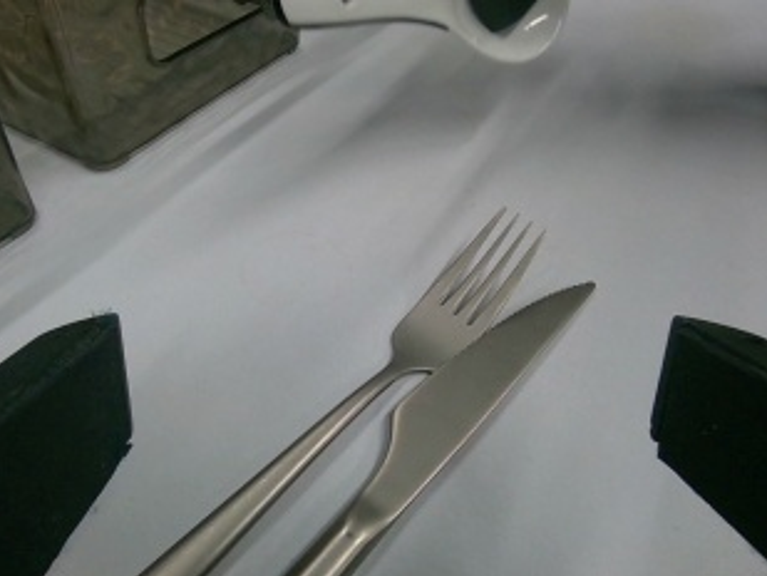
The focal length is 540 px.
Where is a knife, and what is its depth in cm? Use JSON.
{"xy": [440, 415], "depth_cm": 15.5}
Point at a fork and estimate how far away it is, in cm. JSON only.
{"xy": [445, 321], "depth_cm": 18.0}
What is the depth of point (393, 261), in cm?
19.9
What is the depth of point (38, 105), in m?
0.21
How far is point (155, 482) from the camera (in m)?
0.14
